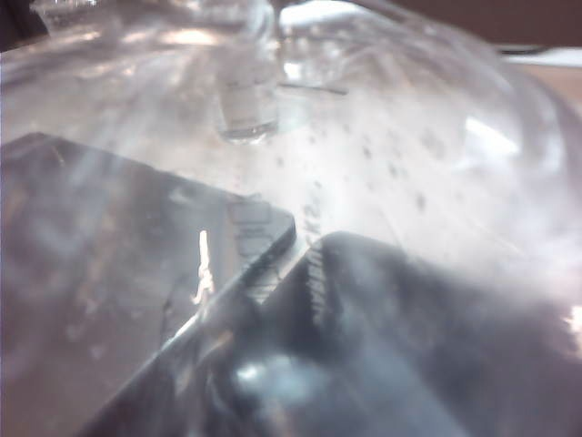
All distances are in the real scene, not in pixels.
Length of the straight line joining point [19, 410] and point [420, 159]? Close to 27.2 cm.
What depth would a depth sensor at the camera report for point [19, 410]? 16.1 cm.
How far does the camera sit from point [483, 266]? Maybe 21.2 cm.
